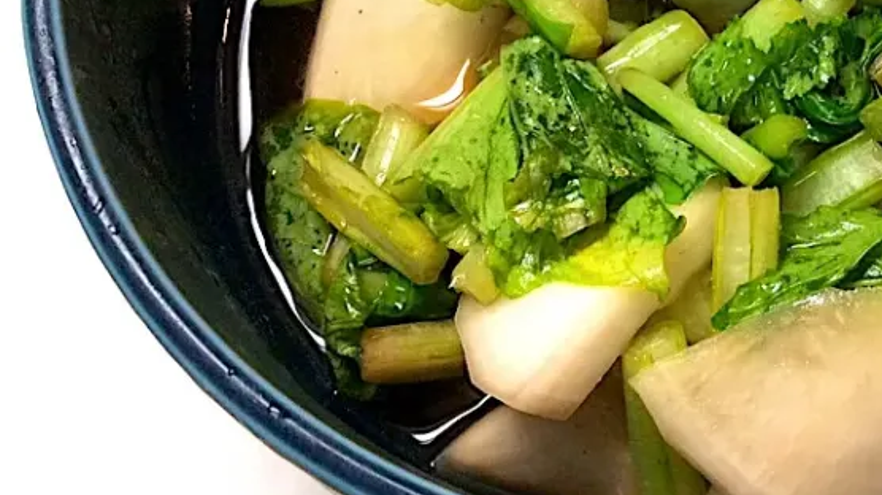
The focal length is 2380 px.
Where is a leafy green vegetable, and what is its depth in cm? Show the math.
Pixel: (551, 165)
Edge pixels: (421, 146), (713, 175)
Size in pixels = √((713 - 421)² + (175 - 146)²) = 293 px
True size ≈ 3.3 cm
Depth = focal length · true size / size in pixels = 2380 · 3.3 / 293 = 26.8 cm
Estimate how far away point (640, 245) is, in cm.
26.0
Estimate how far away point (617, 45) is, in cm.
27.8
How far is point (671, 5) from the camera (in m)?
0.29
